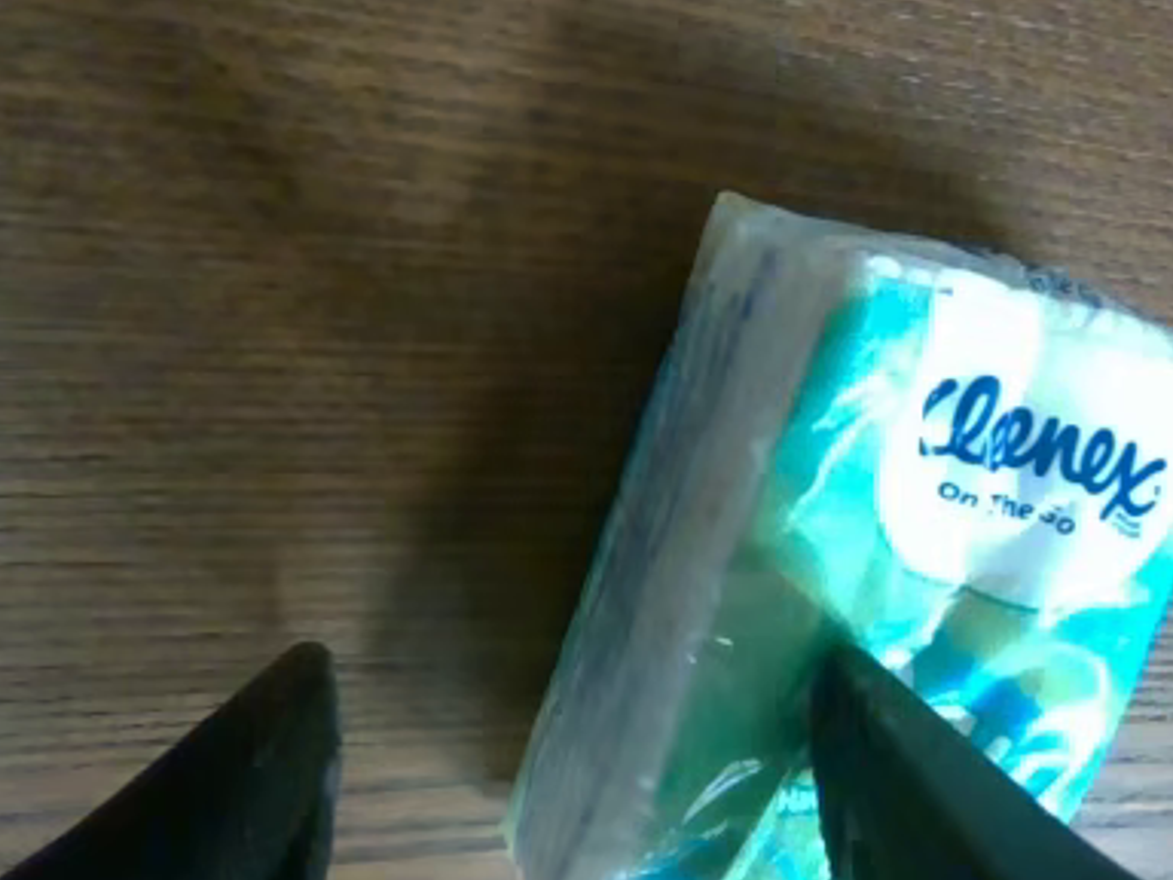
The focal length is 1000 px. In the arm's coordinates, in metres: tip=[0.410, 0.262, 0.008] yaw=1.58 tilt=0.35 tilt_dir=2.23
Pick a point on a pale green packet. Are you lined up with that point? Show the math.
Pale green packet: at (930, 459)
Spot straight below the gripper: (569, 699)
Error right in the image ≈ 0.027 m
Error up in the image ≈ 0.027 m
Image right, in the arm's axes = (cos(yaw), sin(yaw)) = (cos(1.58), sin(1.58)) = (-0.009, 1.000)
Image up, in the arm's axes = (-sin(yaw), cos(yaw)) = (-1.000, -0.009)
Move = error right * image right + error up * image up = 0.027 * (-0.009, 1.000) + 0.027 * (-1.000, -0.009) = (-0.027, 0.027) m
Goal = tip + move = (0.410, 0.262) + (-0.027, 0.027) = (0.383, 0.289) m
Length of the move = sqrt((-0.027)^2 + 0.027^2) = 0.038 m
Lined up (within 0.02 m)? 0.038 >= 0.02, so no
